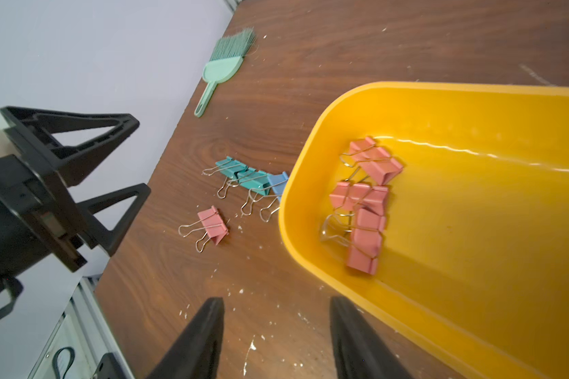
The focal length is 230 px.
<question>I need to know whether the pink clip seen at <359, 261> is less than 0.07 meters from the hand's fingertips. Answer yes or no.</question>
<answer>No.</answer>
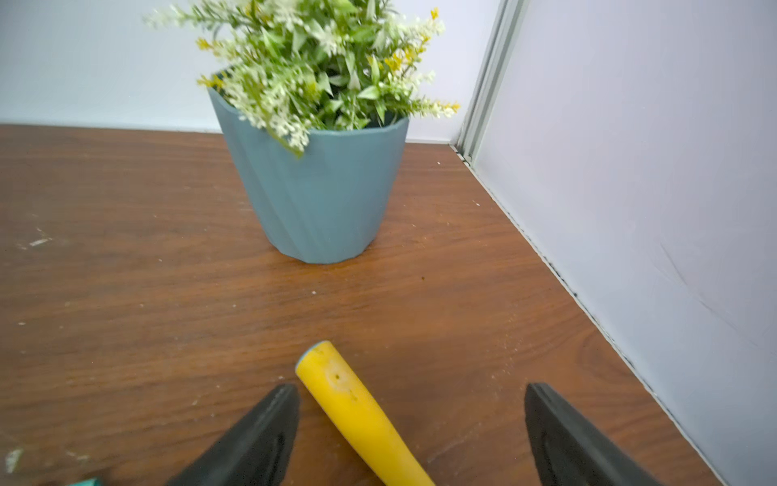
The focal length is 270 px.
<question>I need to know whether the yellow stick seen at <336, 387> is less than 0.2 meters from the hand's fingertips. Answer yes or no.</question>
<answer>Yes.</answer>
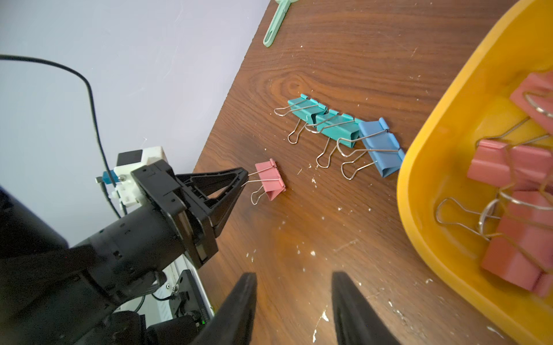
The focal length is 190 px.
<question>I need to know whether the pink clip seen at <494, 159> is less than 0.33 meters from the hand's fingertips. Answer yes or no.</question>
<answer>Yes.</answer>
